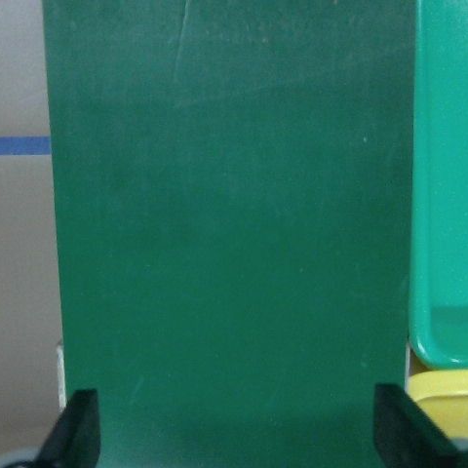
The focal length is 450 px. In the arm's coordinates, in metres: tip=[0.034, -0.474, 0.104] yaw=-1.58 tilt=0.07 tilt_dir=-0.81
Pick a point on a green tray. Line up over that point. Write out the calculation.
Green tray: pixel (461, 195)
Where the gripper would land: (222, 359)
Gap right in the picture ≈ 0.145 m
Gap up in the picture ≈ 0.069 m
Picture right, in the arm's axes = (cos(yaw), sin(yaw)) = (cos(-1.58), sin(-1.58)) = (-0.009, -1.000)
Picture up, in the arm's axes = (-sin(yaw), cos(yaw)) = (1.000, -0.009)
Move = gap right × picture right + gap up × picture up = 0.145 × (-0.009, -1.000) + 0.069 × (1.000, -0.009) = (0.068, -0.146) m
Goal = tip + move = (0.034, -0.474) + (0.068, -0.146) = (0.102, -0.620) m
Length of the move = √(0.068² + (-0.146)²) = 0.161 m
Lined up before moving (within 0.02 m)? 0.161 ≥ 0.02, so no
